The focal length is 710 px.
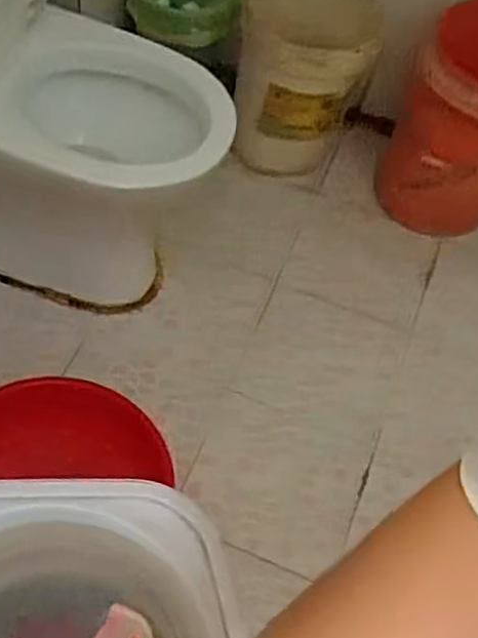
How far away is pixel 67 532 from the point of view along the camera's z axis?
505 mm

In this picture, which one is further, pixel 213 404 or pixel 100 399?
pixel 213 404

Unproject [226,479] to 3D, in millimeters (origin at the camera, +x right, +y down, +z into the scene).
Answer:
(-23, 288, 1255)

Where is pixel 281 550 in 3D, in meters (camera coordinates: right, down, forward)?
(0.074, 0.400, 1.206)

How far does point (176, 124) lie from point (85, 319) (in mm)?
395

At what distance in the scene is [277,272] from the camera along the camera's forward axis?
5.175ft

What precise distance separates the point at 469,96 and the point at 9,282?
35.82 inches

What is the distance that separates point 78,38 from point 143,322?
0.51 metres

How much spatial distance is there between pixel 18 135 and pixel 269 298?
2.052ft

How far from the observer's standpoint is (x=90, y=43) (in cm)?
125.4

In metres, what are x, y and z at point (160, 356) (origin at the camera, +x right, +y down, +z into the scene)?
(-0.153, 0.075, 1.375)

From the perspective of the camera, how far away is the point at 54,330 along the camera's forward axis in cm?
139.1

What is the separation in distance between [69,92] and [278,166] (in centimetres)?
52.6

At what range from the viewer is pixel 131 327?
4.607 ft

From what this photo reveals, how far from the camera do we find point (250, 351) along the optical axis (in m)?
1.43

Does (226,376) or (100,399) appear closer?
(100,399)

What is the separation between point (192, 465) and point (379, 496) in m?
0.33

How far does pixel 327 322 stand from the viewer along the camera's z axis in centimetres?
150.0

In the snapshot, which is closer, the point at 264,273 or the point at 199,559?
the point at 199,559

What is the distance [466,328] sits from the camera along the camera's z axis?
5.161 feet

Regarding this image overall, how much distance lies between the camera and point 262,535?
1.21m

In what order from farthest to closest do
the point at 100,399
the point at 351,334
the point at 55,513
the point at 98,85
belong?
the point at 351,334 → the point at 98,85 → the point at 100,399 → the point at 55,513

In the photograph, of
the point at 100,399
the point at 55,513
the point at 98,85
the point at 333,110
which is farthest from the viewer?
the point at 333,110
